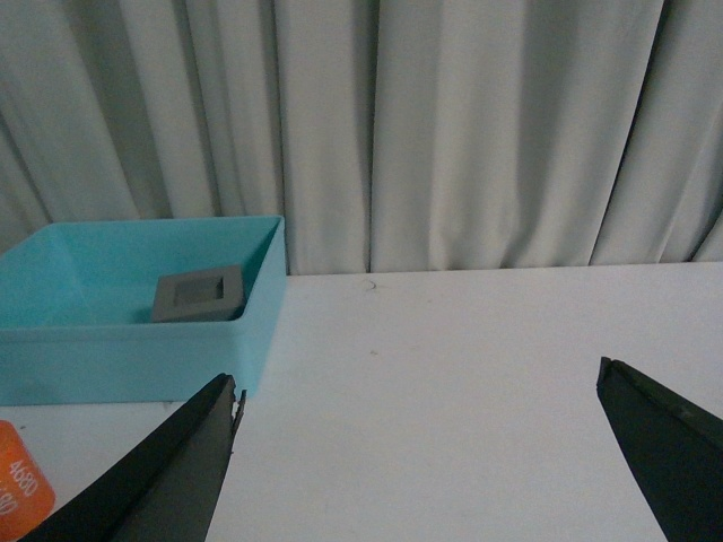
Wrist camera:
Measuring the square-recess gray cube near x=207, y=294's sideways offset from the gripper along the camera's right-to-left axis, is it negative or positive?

positive

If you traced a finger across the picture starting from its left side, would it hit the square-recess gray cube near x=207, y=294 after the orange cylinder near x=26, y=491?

yes

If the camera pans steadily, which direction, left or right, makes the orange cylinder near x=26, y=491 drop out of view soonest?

right

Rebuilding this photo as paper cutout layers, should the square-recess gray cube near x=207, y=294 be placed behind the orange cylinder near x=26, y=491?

yes

